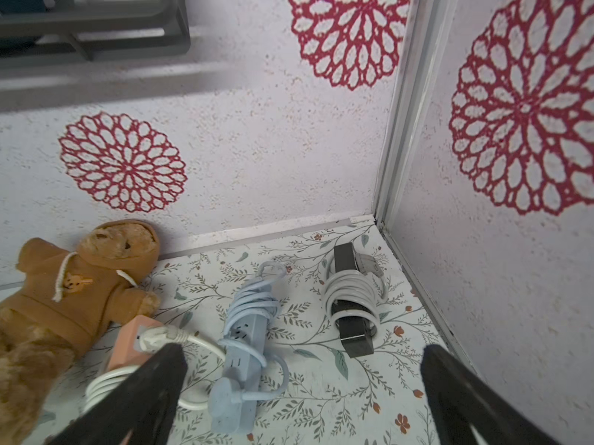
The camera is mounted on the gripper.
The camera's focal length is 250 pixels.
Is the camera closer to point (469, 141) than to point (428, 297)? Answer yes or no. Yes.
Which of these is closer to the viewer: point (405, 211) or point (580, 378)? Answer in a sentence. The nearer one is point (580, 378).
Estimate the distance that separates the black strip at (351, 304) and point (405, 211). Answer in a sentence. It comes to 10.0 in.
